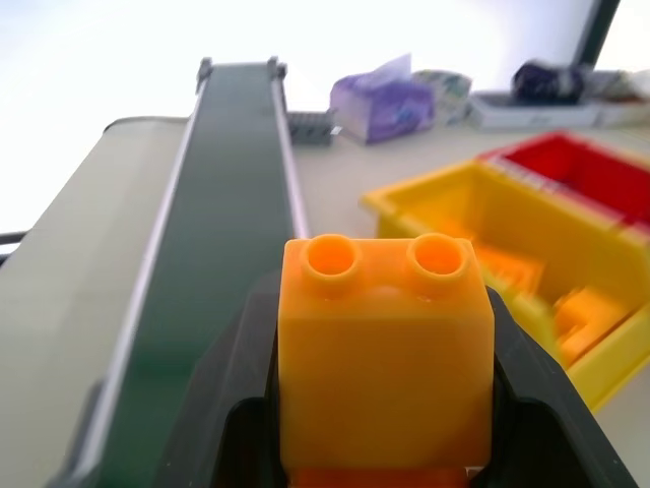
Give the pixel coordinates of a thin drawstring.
not found
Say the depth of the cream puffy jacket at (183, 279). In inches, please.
not found
Ranking the small yellow-orange plastic block at (381, 351) and the surface at (155, 232) by distance from the camera, which comes out farther?
the surface at (155, 232)
Say the depth of the surface at (477, 445). In inches, please.
2.5 in
